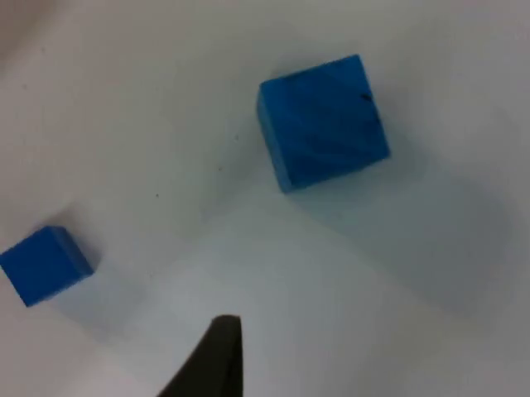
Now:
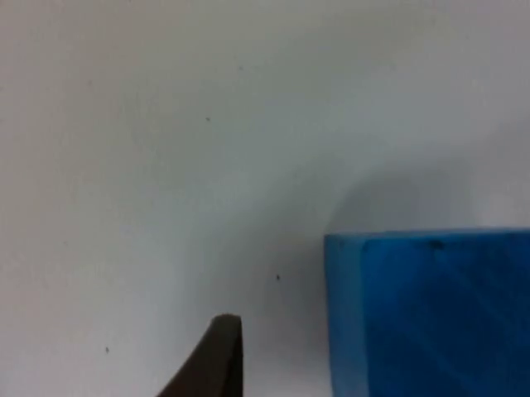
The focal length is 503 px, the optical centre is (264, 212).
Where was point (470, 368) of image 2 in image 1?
[326, 128]
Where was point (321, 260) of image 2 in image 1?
[260, 123]
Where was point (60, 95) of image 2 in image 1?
[96, 66]
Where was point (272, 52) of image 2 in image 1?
[205, 16]
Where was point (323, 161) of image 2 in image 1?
[248, 69]
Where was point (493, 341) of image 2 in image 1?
[333, 114]
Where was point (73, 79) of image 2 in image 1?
[101, 56]
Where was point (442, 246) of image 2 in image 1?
[301, 78]
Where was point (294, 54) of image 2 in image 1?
[217, 14]
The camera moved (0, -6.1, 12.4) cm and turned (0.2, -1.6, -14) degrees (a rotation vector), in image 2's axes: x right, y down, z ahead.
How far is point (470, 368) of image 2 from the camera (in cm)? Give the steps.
In image 1: (326, 128)
Lens distortion: small
With the camera's turn undone = (326, 128) rotated by (-0.2, 1.6, 14) degrees = (359, 149)
Shift in y = 149 - 368 = -219 px
Pixels from centre = 149 - 212 = -63 px
Depth = (focal length * move down - pixels from centre * move ahead) / shift = (503 * (-6.1) - (-63) * 12.4) / (-219) = (-3068.3 - (-781.2)) / (-219) = -2287.1 / (-219) = 10.4 cm
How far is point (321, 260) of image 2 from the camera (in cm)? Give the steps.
In image 1: (260, 123)
Lens distortion: small
With the camera's turn undone = (260, 123) rotated by (-0.2, 1.6, 14) degrees = (295, 128)
Shift in y = 128 - 260 = -132 px
Pixels from centre = 128 - 212 = -84 px
Depth = (focal length * move down - pixels from centre * move ahead) / shift = (503 * (-6.1) - (-84) * 12.4) / (-132) = (-3068.3 - (-1041.6)) / (-132) = -2026.7 / (-132) = 15.4 cm
